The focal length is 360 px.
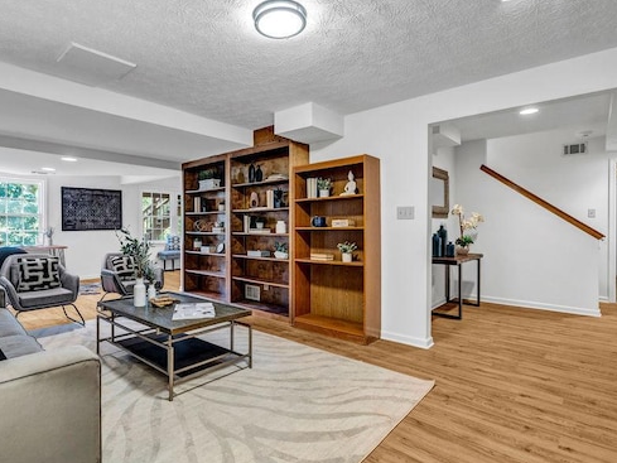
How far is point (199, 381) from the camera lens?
258 cm

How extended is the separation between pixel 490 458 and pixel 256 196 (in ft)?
12.0

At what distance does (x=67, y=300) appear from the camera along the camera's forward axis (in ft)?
12.2

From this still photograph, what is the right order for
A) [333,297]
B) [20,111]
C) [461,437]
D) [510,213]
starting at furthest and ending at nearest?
[510,213] > [333,297] > [20,111] > [461,437]

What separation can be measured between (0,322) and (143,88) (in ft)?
7.29

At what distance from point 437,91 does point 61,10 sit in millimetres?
2947

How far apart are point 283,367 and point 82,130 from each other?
3127 millimetres

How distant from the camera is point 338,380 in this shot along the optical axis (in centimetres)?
270

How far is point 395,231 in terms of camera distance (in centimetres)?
370

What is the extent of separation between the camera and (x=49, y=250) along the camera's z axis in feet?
20.6

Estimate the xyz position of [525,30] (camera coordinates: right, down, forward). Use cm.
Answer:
(136, -127, 240)

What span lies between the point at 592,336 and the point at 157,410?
13.9 feet

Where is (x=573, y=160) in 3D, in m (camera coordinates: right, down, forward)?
(3.96, -1.06, 5.78)

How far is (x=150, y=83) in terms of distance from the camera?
2.96m

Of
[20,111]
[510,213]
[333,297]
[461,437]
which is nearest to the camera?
[461,437]

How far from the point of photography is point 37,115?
3021mm

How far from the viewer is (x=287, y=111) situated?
12.2ft

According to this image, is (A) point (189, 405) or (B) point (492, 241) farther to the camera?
(B) point (492, 241)

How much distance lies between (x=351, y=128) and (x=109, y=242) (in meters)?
6.12

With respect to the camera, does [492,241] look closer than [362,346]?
No

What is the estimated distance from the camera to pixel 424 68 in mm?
2894

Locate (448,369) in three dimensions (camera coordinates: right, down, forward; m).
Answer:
(1.12, 1.11, 3.01)

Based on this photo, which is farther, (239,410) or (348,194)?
(348,194)
